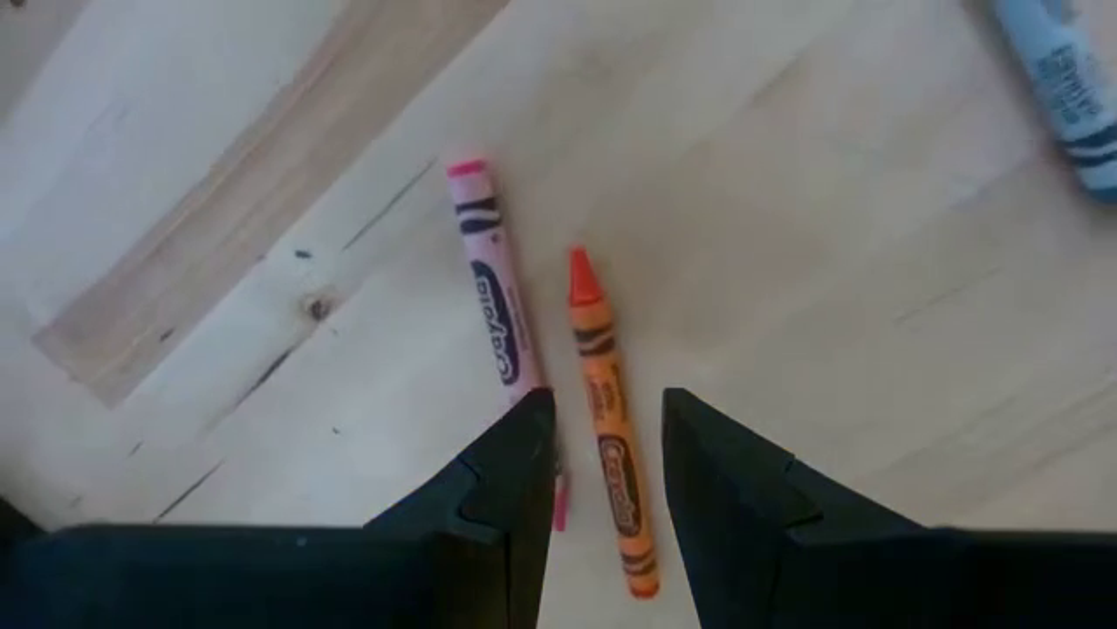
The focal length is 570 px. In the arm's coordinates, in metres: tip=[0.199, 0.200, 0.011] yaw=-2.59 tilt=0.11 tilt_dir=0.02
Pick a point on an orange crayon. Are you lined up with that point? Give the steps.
Orange crayon: pixel (590, 313)
Where the gripper would land: (615, 383)
Error right in the picture ≈ -0.006 m
Error up in the picture ≈ 0.017 m
Picture right, in the arm's axes = (cos(yaw), sin(yaw)) = (cos(-2.59), sin(-2.59)) = (-0.852, -0.524)
Picture up, in the arm's axes = (-sin(yaw), cos(yaw)) = (0.524, -0.852)
Move = error right · picture right + error up · picture up = -0.006 · (-0.852, -0.524) + 0.017 · (0.524, -0.852) = (0.014, -0.011) m
Goal = tip + move = (0.199, 0.200) + (0.014, -0.011) = (0.213, 0.189) m
Distance to move = √(0.014² + (-0.011)²) = 0.018 m
Lined up (within 0.02 m)? 0.018 < 0.02, so yes
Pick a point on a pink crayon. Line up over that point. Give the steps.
Pink crayon: pixel (472, 182)
Where the gripper would land: (615, 383)
Error right in the picture ≈ -0.031 m
Error up in the picture ≈ 0.044 m
Picture right, in the arm's axes = (cos(yaw), sin(yaw)) = (cos(-2.59), sin(-2.59)) = (-0.852, -0.524)
Picture up, in the arm's axes = (-sin(yaw), cos(yaw)) = (0.524, -0.852)
Move = error right · picture right + error up · picture up = -0.031 · (-0.852, -0.524) + 0.044 · (0.524, -0.852) = (0.049, -0.021) m
Goal = tip + move = (0.199, 0.200) + (0.049, -0.021) = (0.248, 0.179) m
Distance to move = √(0.049² + (-0.021)²) = 0.053 m
Lined up already (within 0.02 m)? 0.053 ≥ 0.02, so no
